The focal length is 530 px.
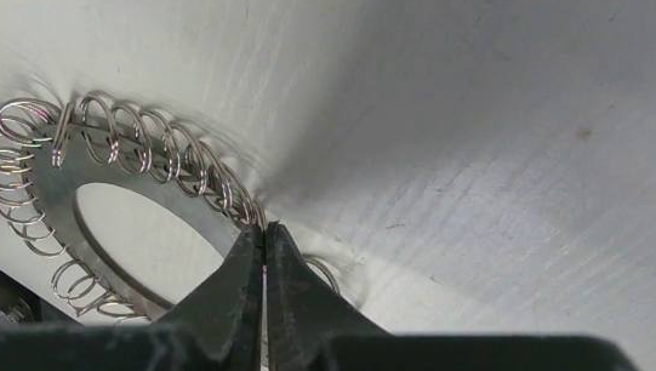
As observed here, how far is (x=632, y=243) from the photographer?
0.118 metres

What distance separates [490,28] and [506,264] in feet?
0.212

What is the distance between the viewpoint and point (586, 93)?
0.324ft

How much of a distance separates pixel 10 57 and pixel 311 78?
11.5 cm

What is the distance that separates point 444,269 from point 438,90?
58 millimetres

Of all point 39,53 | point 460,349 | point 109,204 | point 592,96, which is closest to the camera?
point 460,349

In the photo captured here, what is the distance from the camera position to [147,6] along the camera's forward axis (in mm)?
125

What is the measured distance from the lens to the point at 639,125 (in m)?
0.099

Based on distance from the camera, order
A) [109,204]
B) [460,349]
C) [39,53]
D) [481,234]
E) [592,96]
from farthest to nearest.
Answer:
[109,204]
[39,53]
[481,234]
[592,96]
[460,349]

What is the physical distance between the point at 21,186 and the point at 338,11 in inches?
7.22

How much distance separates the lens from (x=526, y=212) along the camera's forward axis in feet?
0.403

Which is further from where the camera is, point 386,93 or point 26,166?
point 26,166

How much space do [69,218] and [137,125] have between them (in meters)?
0.095

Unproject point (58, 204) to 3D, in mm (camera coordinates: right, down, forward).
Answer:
(-117, 8, 216)

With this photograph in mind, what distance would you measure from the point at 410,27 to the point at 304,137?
4.3 centimetres

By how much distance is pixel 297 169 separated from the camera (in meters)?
0.144

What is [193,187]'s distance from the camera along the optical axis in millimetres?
163

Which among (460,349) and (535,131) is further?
(535,131)

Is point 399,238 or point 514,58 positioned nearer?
point 514,58

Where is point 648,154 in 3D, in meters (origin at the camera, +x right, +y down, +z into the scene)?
(0.058, -0.006, 0.102)

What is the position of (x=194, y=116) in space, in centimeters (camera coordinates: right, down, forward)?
(-3.9, -2.0, 14.7)

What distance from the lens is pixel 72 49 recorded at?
0.149 metres

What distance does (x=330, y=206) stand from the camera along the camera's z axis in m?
0.150
